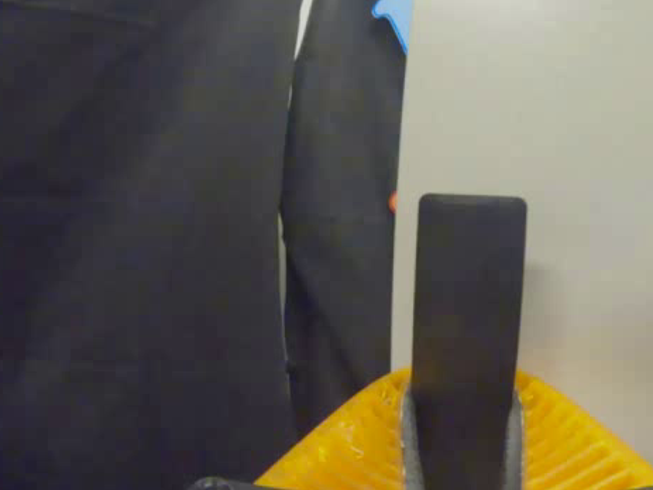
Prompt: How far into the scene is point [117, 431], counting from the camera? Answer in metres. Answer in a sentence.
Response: Point [117, 431] sits 0.753 m from the camera.

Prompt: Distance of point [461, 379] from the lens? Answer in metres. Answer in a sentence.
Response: From where the picture was taken, point [461, 379] is about 0.128 m away.

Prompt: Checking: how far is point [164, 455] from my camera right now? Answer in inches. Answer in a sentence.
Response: Looking through the camera, point [164, 455] is about 31.7 in away.

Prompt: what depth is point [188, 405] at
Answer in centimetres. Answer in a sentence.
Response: The estimated depth of point [188, 405] from the camera is 87.0 cm.

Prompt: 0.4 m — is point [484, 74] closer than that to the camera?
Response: yes

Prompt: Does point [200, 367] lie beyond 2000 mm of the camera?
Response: no

